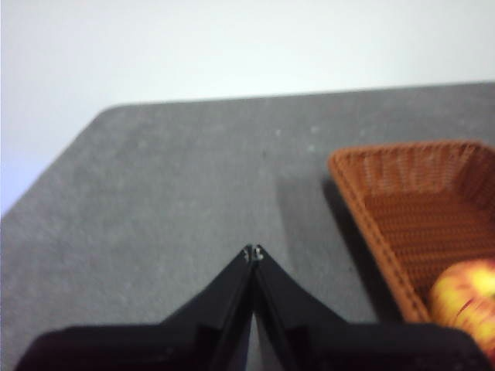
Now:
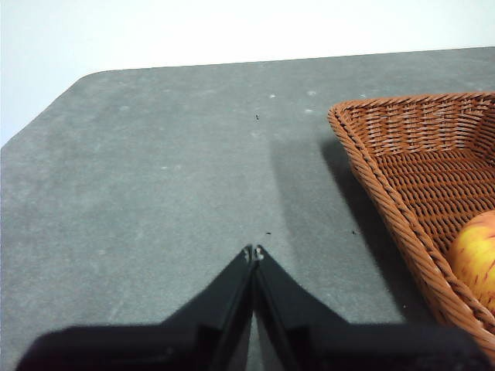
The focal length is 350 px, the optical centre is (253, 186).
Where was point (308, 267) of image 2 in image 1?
hidden
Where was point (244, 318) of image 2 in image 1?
on the gripper
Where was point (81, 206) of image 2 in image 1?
[108, 242]
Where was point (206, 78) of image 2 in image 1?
[217, 113]
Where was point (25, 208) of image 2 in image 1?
[59, 243]
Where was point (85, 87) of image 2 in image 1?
[105, 122]
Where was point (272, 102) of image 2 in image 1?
[278, 139]
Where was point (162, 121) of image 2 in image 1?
[177, 158]
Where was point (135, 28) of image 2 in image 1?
[152, 68]
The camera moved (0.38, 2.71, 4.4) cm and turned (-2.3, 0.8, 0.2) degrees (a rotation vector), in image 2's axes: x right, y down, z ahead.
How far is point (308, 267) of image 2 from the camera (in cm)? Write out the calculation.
Same point in image 1: hidden, so can't triangulate
Depth ≈ 27.3 cm
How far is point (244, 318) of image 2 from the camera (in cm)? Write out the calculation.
Same point in image 1: it moves with the camera, so can't triangulate
Depth ≈ 10.5 cm
